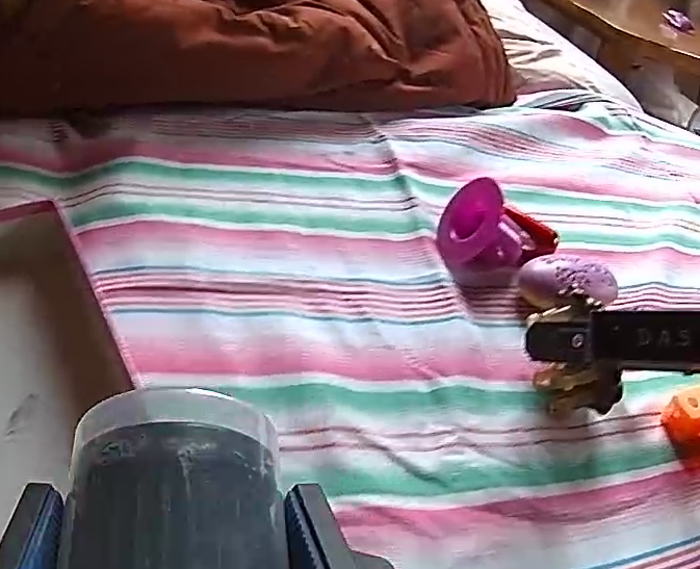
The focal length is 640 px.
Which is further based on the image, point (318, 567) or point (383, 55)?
point (383, 55)

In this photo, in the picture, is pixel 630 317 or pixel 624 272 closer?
pixel 630 317

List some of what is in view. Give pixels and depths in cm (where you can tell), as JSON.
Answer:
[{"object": "pink-rimmed tray", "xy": [72, 272], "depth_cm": 27.9}, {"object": "clear cap", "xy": [173, 518]}]

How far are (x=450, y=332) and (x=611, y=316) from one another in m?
0.117

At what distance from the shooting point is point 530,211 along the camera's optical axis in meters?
0.455

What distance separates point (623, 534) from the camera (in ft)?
0.861

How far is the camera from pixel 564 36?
3.443ft

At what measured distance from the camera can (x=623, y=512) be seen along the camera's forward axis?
0.892 ft

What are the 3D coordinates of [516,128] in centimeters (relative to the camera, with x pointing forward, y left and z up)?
(53.2, -14.8, 13.2)

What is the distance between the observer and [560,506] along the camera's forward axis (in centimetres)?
26.5

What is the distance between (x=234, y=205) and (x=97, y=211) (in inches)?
3.20

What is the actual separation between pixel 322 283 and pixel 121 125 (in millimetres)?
196

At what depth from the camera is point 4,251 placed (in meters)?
0.289

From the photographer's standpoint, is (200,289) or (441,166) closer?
(200,289)

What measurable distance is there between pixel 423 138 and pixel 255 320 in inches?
9.30

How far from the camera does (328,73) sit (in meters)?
0.468

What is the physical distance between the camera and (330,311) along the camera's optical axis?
327mm

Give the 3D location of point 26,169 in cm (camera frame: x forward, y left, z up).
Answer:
(36.7, 20.2, 7.7)
